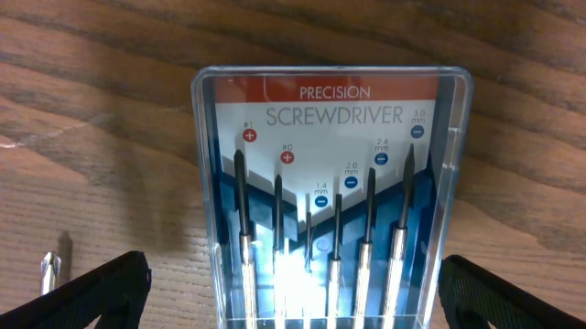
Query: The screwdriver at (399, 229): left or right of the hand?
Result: right
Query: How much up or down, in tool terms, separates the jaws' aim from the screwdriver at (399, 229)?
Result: up 1.0 cm
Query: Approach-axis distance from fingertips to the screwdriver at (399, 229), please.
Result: 0.8 cm
